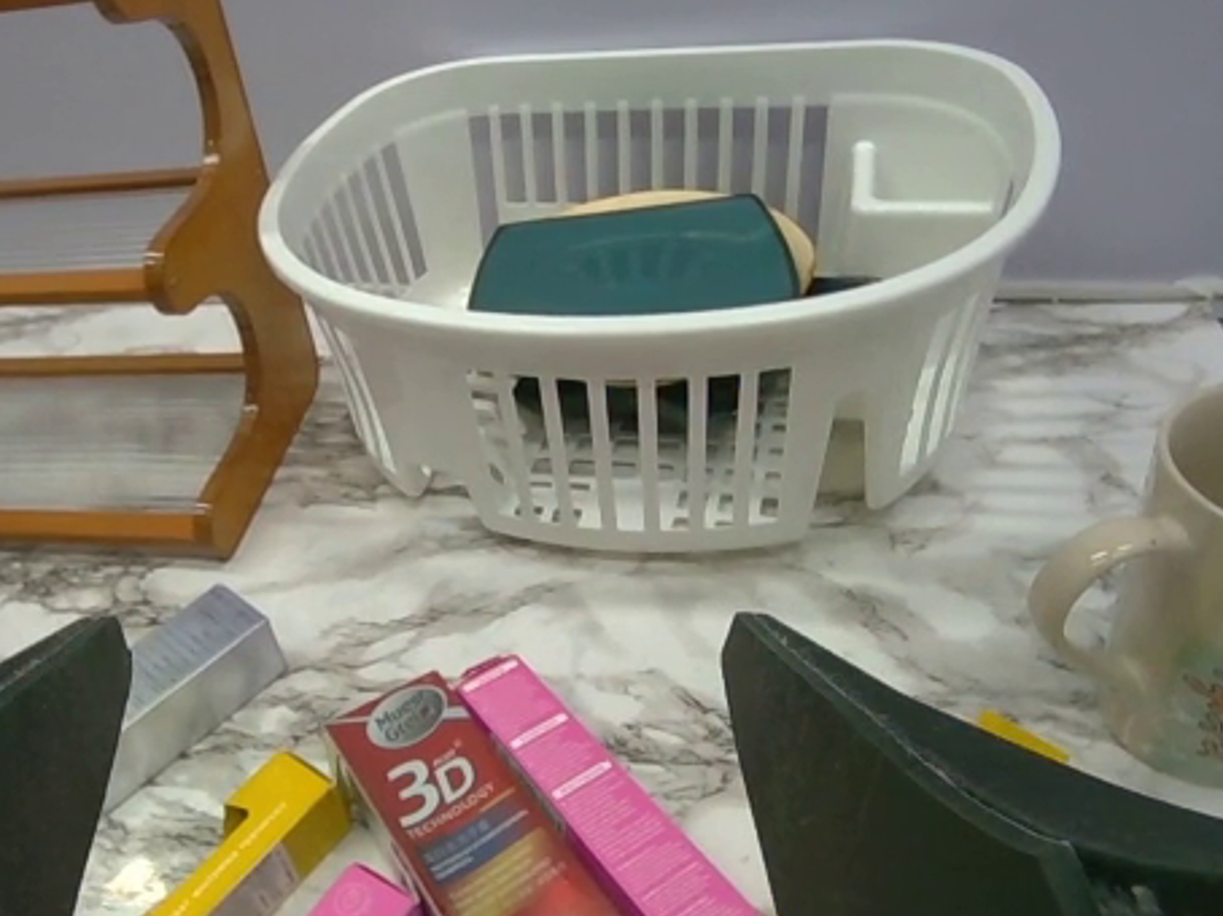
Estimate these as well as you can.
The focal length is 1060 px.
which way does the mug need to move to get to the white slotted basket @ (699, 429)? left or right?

left

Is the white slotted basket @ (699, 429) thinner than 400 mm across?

Yes

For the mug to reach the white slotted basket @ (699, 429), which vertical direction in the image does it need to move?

up

